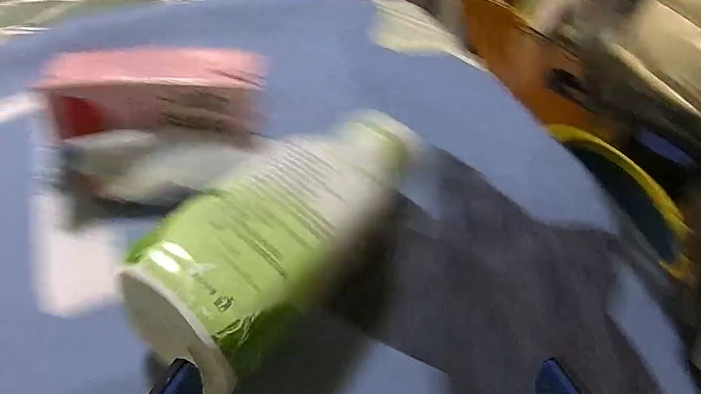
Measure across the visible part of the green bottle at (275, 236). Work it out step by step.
Real span ≈ 4.8 cm
Edge pixels: (217, 185), (329, 285)
Span in the image = sqrt((329 - 217)^2 + (285 - 185)^2) = 150 px
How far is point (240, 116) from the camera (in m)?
0.179
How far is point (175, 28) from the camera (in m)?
0.272
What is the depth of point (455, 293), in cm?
18.1
